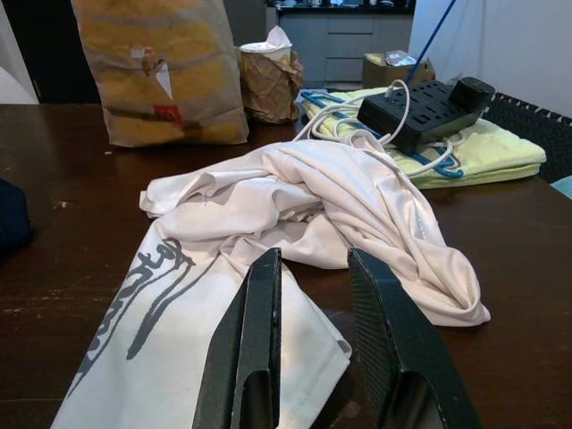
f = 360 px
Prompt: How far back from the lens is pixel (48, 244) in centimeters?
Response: roughly 31.7cm

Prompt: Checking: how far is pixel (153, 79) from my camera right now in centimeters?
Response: roughly 42.6cm

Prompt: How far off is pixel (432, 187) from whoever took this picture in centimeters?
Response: roughly 41.1cm

